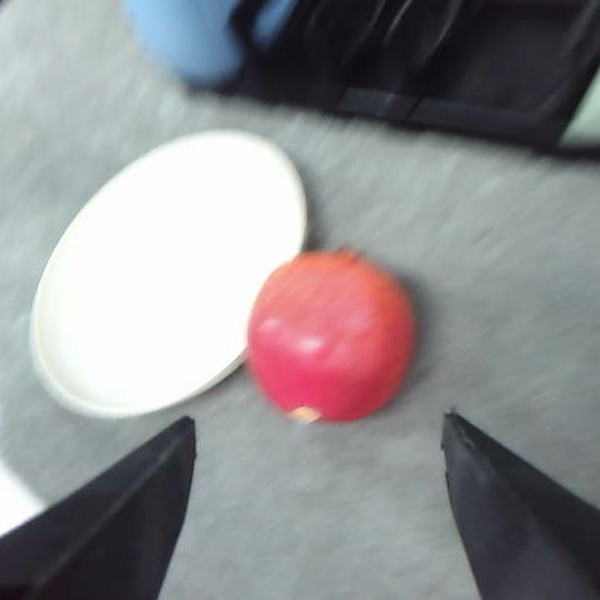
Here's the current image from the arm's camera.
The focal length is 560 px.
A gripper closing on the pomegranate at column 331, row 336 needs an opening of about 0.08 m.
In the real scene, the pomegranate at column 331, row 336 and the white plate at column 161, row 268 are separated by 0.20 m, point to point.
